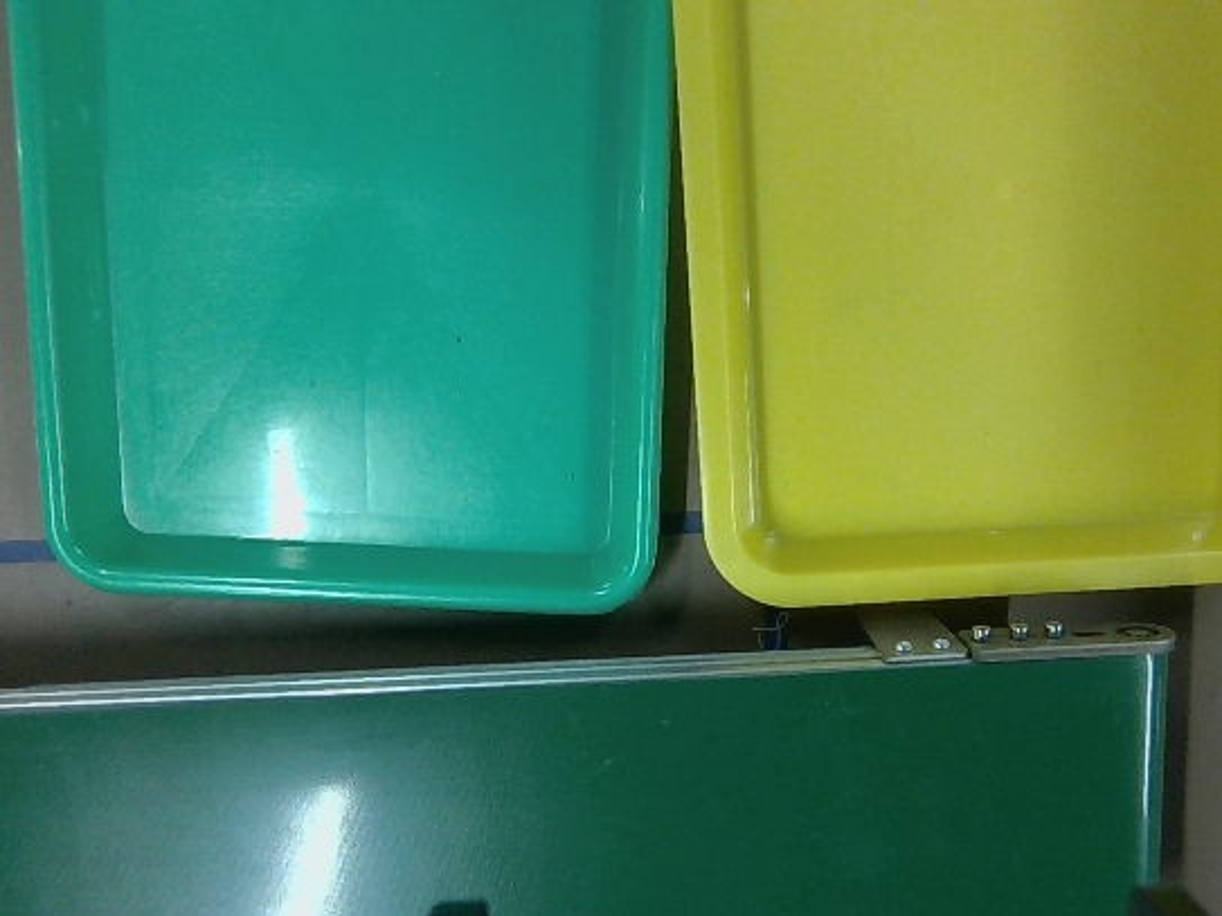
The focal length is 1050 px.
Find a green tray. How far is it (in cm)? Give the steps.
Pixel: (347, 237)
Opposite edges: (32, 306), (662, 306)
Span in the image = 662 − 32 = 630 px
Actual span ≈ 24.9 cm
Depth = focal length × actual span ÷ span in the image = 1050 × 24.9 ÷ 630 = 41.5 cm
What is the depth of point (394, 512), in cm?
45.4
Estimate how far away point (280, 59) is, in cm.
41.7
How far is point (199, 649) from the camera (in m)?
0.47
